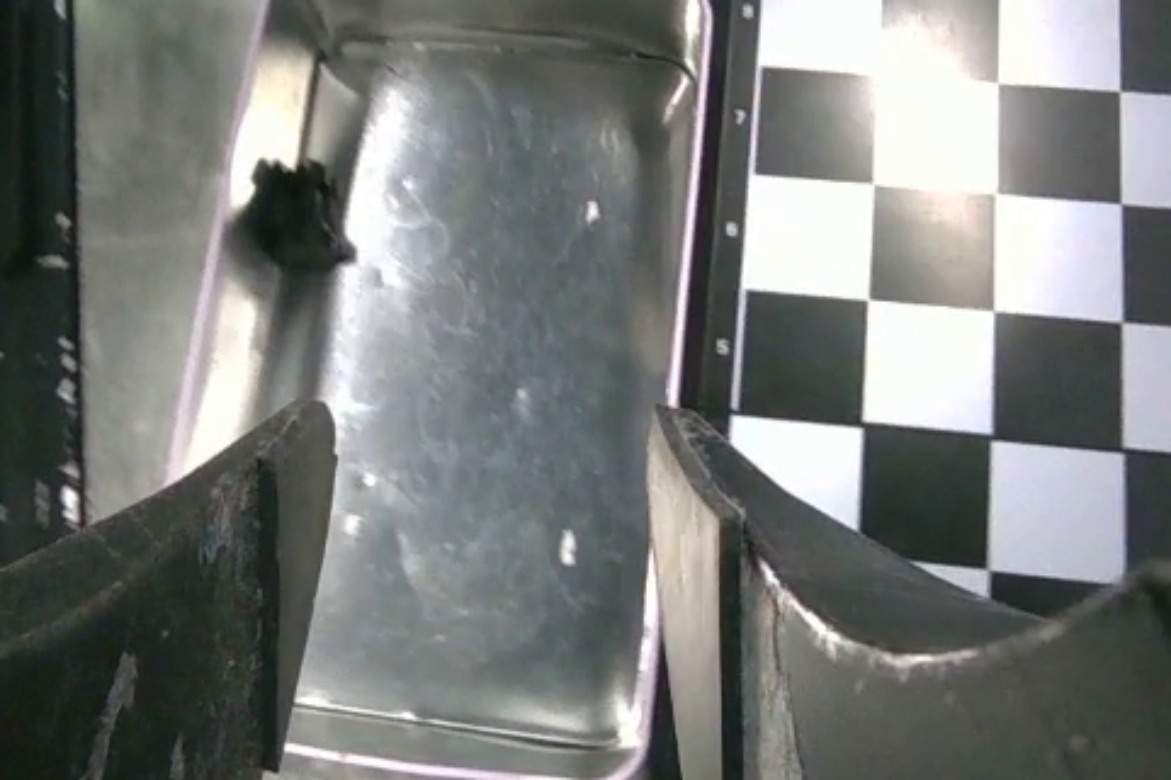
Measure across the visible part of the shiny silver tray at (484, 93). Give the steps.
True size ≈ 12.7 cm
Opposite edges: (196, 345), (675, 388)
Apparent size = √((675 - 196)² + (388 - 345)²) = 481 px
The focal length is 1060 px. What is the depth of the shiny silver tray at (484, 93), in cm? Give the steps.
Distance from the camera = focal length · true size / apparent size = 1060 · 12.7 / 481 = 28.0 cm
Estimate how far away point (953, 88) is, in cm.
28.3
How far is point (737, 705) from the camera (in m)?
0.084
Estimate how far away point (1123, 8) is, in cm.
28.4
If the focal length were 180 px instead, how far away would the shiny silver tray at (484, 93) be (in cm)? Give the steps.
Distance from the camera = focal length · true size / apparent size = 180 · 12.7 / 481 = 4.8 cm
